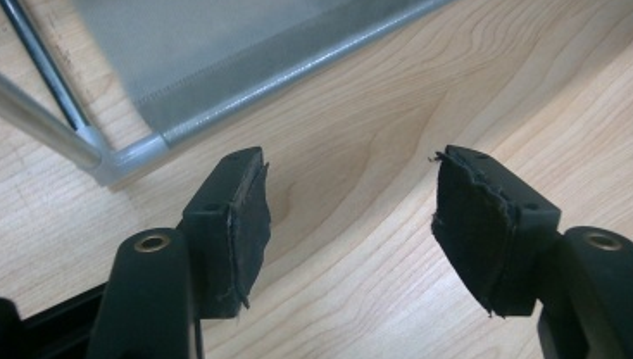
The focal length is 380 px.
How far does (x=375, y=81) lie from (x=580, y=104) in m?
0.14

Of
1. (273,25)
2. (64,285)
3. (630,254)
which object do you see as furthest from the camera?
(273,25)

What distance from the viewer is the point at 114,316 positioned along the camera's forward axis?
0.190ft

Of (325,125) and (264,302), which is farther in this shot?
(325,125)

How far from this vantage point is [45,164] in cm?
18.2

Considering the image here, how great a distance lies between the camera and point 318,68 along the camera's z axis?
21.0 cm

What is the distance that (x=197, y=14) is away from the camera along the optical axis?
20.8 centimetres

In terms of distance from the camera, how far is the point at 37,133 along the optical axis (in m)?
0.12

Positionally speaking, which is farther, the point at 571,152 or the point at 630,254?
the point at 571,152

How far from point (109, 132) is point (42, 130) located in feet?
0.24

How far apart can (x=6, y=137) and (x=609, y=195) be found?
1.095ft

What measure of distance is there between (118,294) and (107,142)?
0.15 metres

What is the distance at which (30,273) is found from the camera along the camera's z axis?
0.564 feet

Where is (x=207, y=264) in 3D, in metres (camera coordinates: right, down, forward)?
(-0.023, 0.018, 0.081)

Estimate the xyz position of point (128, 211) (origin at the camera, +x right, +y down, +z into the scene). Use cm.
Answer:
(-9.1, 1.5, 18.3)

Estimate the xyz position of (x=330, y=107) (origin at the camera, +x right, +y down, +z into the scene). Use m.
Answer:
(0.008, -0.040, 0.209)

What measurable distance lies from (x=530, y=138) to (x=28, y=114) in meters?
0.24

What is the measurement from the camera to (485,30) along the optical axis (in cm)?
23.6

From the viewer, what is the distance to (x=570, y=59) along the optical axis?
24.1cm

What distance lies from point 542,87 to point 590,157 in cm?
5.4

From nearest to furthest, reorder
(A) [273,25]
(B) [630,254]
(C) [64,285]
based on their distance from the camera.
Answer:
(B) [630,254] < (C) [64,285] < (A) [273,25]

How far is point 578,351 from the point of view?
6.4cm

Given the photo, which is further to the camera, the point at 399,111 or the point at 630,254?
the point at 399,111
